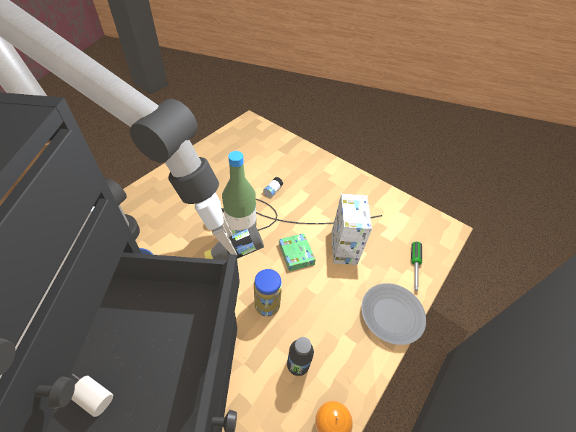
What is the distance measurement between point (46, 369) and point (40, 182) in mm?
186

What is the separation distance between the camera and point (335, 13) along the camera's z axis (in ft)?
8.163

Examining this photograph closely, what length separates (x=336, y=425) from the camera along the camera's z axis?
60.5 centimetres

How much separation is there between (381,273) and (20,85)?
0.848 m

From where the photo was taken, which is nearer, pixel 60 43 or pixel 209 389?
pixel 209 389

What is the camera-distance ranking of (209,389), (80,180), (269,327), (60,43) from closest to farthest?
(80,180) < (209,389) < (60,43) < (269,327)

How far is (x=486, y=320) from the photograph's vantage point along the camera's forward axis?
1572mm

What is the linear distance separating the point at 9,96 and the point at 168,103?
0.203 meters

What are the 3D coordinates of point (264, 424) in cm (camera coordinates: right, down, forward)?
(-4.5, 39.8, 65.4)

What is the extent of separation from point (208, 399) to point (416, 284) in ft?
2.000

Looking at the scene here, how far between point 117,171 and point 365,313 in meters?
1.808

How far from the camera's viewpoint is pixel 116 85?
497mm

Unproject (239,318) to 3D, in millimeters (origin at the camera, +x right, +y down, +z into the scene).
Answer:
(-110, 234, 784)

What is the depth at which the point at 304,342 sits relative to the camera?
639 mm

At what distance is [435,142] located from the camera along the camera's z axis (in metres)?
2.401

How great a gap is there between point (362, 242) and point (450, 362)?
867 millimetres

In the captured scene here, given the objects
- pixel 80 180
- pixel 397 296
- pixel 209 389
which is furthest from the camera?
pixel 397 296

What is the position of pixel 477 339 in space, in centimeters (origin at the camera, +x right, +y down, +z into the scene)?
(66.0, 43.0, 118.8)

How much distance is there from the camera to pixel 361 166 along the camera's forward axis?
2.194 meters

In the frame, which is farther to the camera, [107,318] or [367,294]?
[367,294]

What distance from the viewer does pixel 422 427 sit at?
118.4cm

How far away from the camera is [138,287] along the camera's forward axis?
566mm
